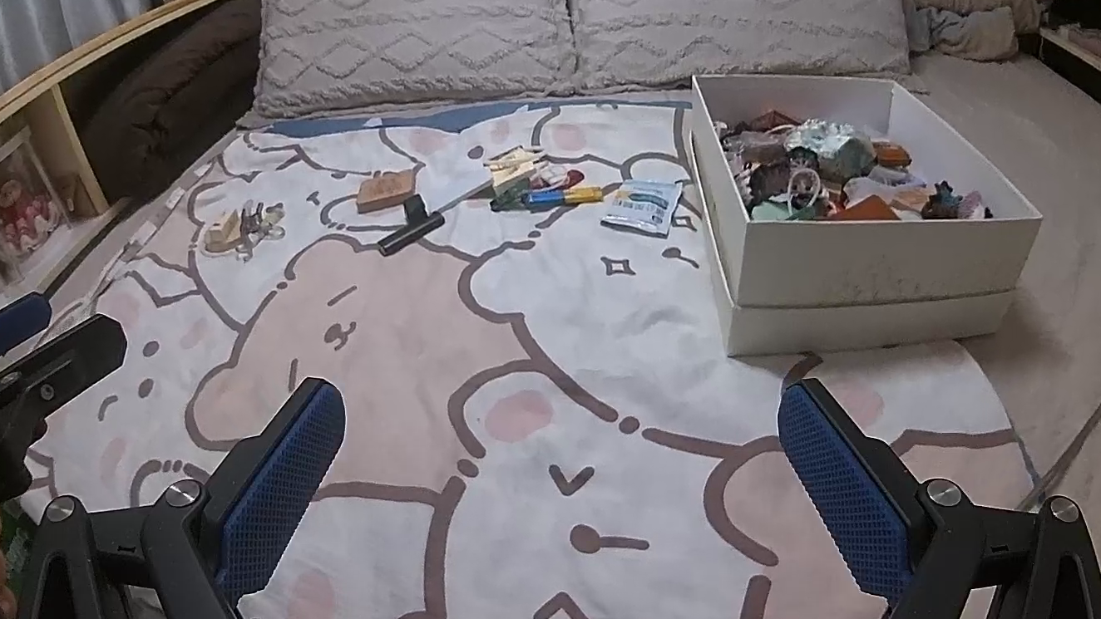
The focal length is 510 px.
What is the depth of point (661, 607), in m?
0.208
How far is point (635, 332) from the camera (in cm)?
38.7
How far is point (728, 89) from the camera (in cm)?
55.1
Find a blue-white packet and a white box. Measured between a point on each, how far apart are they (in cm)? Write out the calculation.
Blue-white packet: pixel (640, 205), depth ≈ 52.5 cm
White box: pixel (792, 284), depth ≈ 32.4 cm
Difference across the image ≈ 10.0 cm
Depth difference = 52.5 - 32.4 = 20.1 cm
Total distance = √(difference across the image² + depth difference²) = √(10.0² + 20.1²) = 22.5 cm
